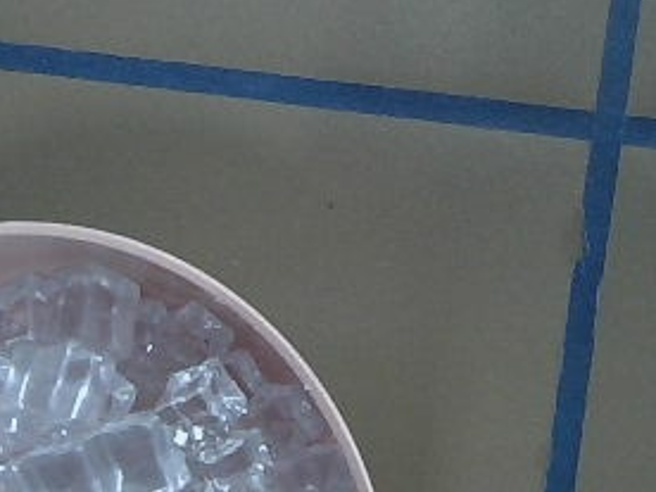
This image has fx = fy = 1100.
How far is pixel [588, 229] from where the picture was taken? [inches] about 14.4in
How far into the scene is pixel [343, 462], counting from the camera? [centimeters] about 30.0cm
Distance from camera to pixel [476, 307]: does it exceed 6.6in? yes
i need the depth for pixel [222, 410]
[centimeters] about 32.6cm
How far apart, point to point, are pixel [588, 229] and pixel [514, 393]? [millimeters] about 60mm
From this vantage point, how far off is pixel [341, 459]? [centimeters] about 30.1cm
